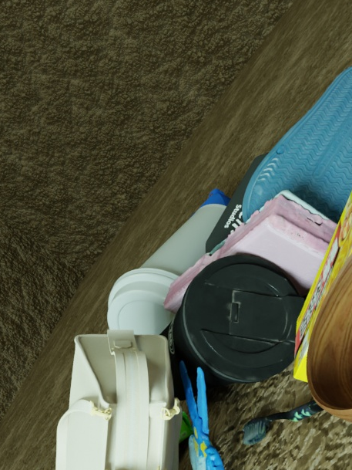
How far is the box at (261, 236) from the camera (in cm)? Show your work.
Edges: (173, 313), (303, 202)
Real size: about 16.0 cm
Size in pixels = sqrt((303 - 173)^2 + (313 - 202)^2) = 171 px
Focal length: about 710 px
Depth = focal length * real size / size in pixels = 710 * 16.0 / 171 = 66.4 cm
